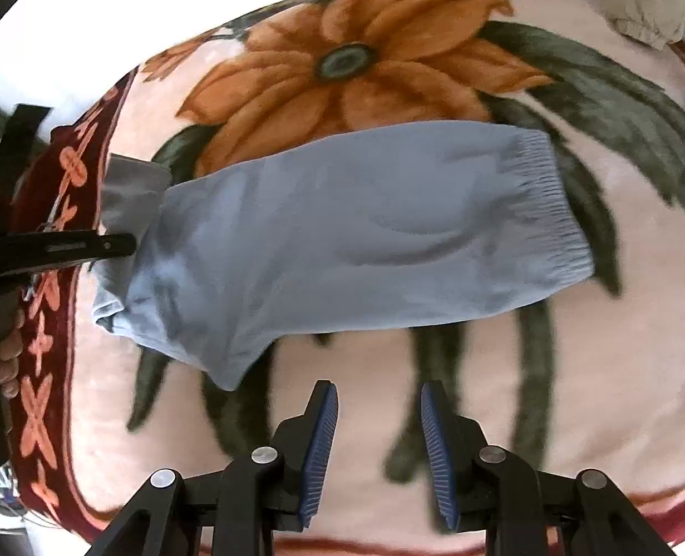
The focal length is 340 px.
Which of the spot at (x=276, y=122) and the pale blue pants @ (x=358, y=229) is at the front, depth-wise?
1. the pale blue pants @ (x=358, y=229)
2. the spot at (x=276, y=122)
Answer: 1.
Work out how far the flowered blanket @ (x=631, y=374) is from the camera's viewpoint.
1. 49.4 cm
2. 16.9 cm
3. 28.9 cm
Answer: 2.
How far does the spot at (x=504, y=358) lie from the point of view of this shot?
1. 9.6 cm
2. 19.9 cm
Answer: 2.
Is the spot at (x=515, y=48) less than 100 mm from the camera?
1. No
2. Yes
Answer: 1.
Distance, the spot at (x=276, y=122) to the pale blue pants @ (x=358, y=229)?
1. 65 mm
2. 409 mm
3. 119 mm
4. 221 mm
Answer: 4.
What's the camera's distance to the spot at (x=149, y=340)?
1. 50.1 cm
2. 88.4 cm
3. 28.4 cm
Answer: 3.
